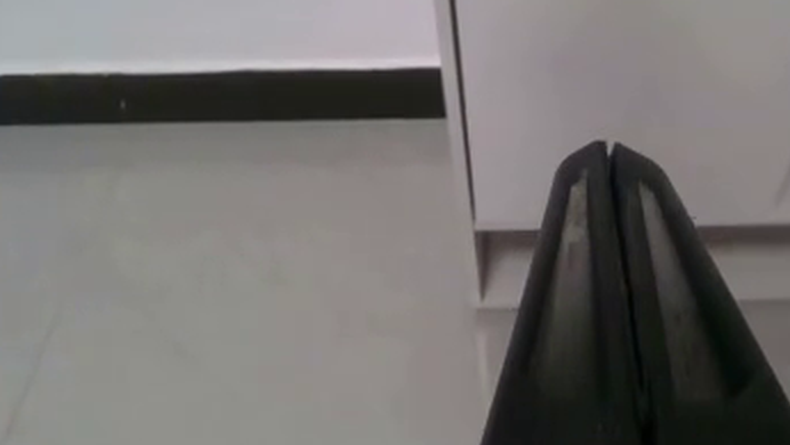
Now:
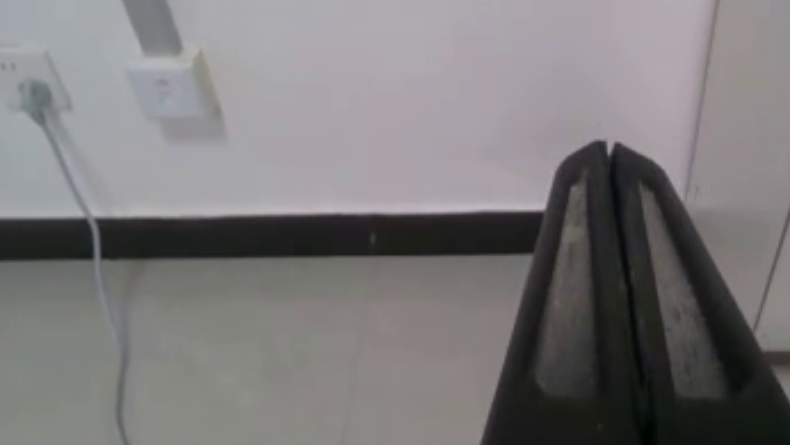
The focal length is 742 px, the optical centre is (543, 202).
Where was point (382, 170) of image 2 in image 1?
[98, 18]
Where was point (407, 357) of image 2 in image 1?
[137, 238]
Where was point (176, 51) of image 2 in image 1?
out of view
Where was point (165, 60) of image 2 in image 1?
out of view
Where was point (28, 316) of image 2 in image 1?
out of view
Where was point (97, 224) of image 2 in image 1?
out of view
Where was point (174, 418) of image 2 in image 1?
out of view
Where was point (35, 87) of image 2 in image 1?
out of view
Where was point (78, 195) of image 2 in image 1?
out of view
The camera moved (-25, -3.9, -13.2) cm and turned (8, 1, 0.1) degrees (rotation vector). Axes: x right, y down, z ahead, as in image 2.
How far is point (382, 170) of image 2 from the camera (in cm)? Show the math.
Match in image 1: (98, 18)
Lens distortion: small
Without the rotation = (98, 18) rotated by (-8, -1, -0.1) degrees = (91, 124)
Shift in x = 91 - 382 = -291 px
Pixels from centre = 91 - 543 = -452 px
Depth = (focal length × move right - pixels from centre × move ahead) / shift = (742 × (-25) - (-452) × (-13.2)) / (-291) = (-18550 - 5966.4) / (-291) = -24516.4 / (-291) = 84.2 cm
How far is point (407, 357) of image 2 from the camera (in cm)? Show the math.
Match in image 1: (137, 238)
Lens distortion: small
Without the rotation = (137, 238) rotated by (-8, -1, -0.1) degrees = (113, 345)
Shift in x = 113 - 407 = -294 px
Pixels from centre = 113 - 543 = -430 px
Depth = (focal length × move right - pixels from centre × move ahead) / shift = (742 × (-25) - (-430) × (-13.2)) / (-294) = (-18550 - 5676) / (-294) = -24226 / (-294) = 82.4 cm
